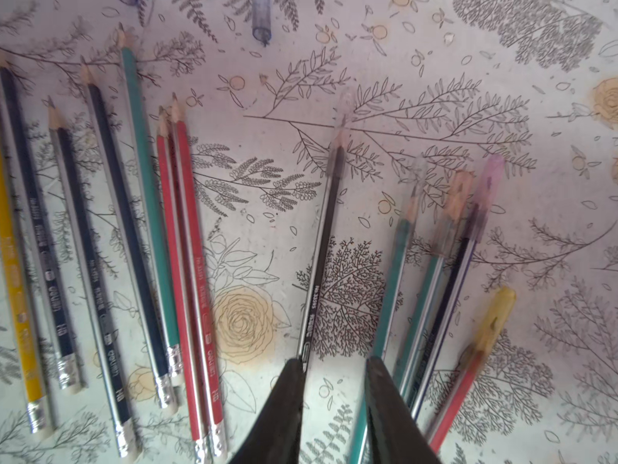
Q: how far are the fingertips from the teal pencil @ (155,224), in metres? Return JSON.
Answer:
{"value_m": 0.117}
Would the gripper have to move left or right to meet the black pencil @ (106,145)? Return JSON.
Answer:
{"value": "left"}
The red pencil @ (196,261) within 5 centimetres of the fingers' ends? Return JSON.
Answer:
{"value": false}
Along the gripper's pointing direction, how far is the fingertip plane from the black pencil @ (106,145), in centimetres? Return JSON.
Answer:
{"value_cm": 8.0}
